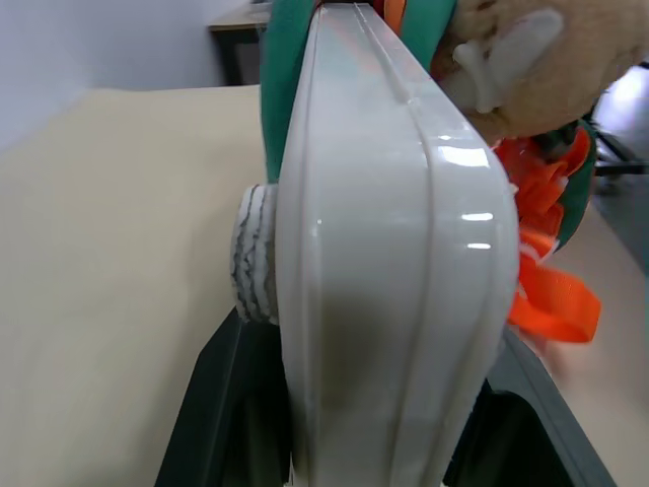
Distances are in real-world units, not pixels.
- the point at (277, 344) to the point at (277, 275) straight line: 13 mm
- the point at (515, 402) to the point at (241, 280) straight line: 46 mm
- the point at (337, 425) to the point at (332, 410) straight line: 3 mm
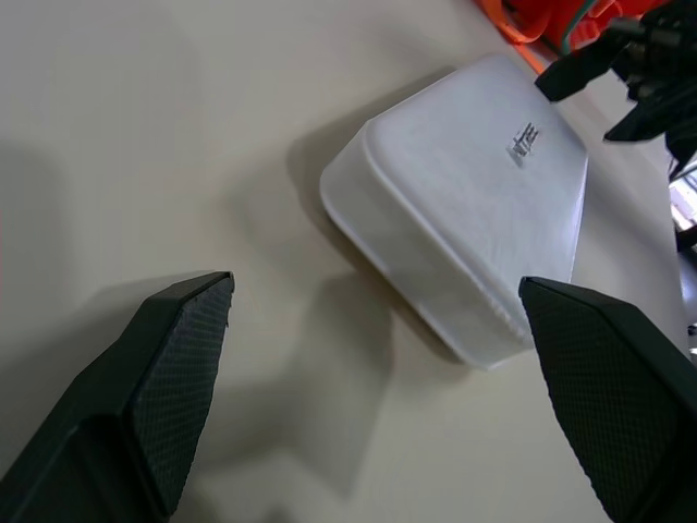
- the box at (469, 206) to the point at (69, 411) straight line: 106 mm
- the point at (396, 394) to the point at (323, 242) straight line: 52 mm
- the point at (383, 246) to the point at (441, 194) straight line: 22 mm
